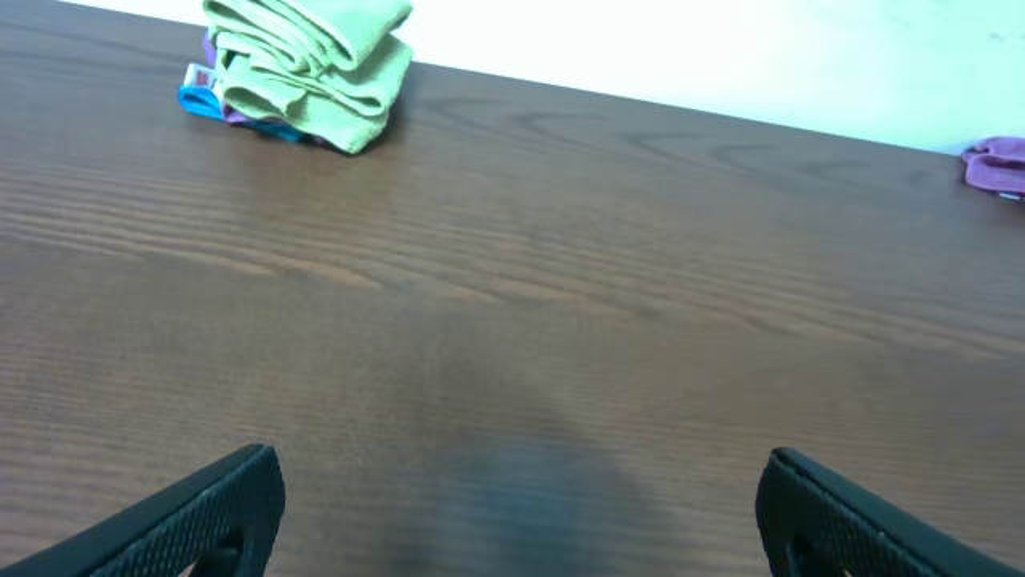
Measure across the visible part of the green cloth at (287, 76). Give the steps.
Physical size ≈ 13.4 cm
Edges: (218, 76), (404, 76)
Size in the image = 404 − 218 = 186 px
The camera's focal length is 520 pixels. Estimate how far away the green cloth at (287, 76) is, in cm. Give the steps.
Distance = focal length × physical size / size in the image = 520 × 13.4 / 186 = 37.5 cm
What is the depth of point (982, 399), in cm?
33.7
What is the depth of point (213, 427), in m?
0.23
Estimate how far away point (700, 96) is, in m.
0.61
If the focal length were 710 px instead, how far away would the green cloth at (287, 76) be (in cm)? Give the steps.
Distance = focal length × physical size / size in the image = 710 × 13.4 / 186 = 51.2 cm
